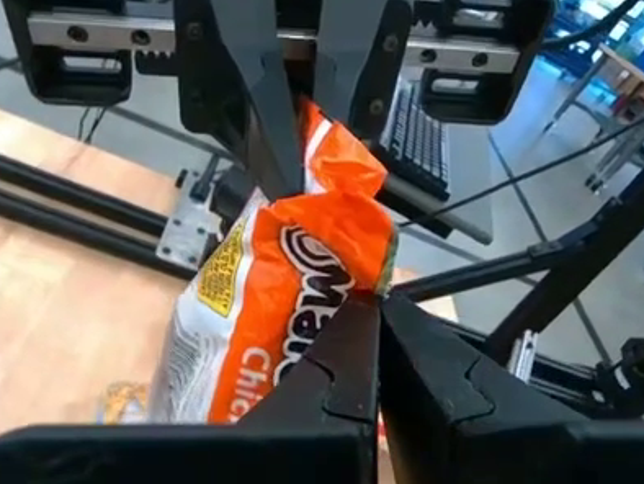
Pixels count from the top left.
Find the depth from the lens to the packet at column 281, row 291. 4 inches
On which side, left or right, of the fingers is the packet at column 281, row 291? left
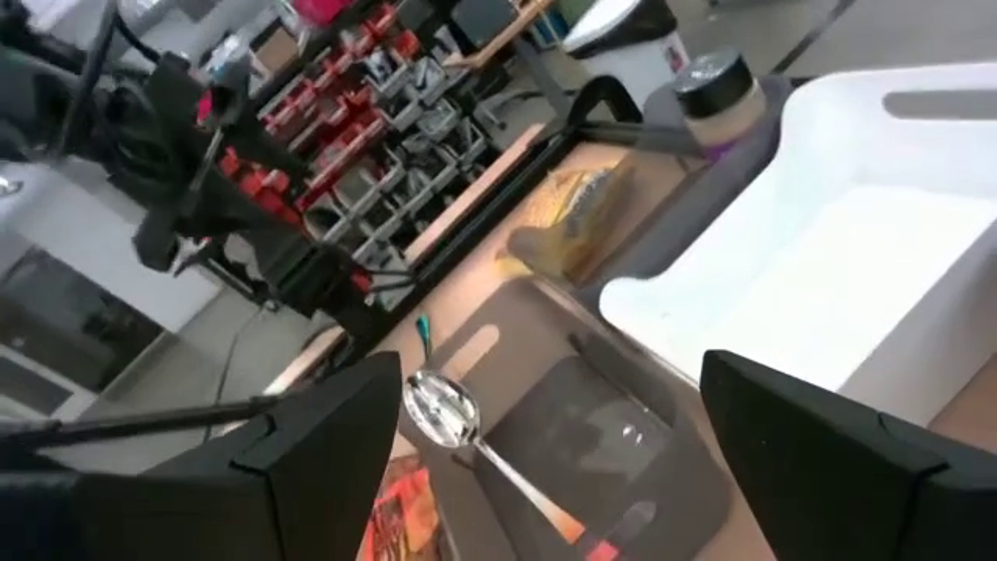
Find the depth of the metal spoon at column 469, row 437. 13 inches
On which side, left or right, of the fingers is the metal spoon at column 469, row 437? left
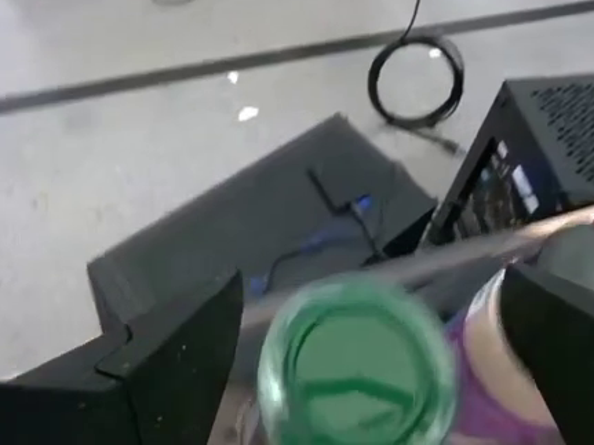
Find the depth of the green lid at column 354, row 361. 4 inches
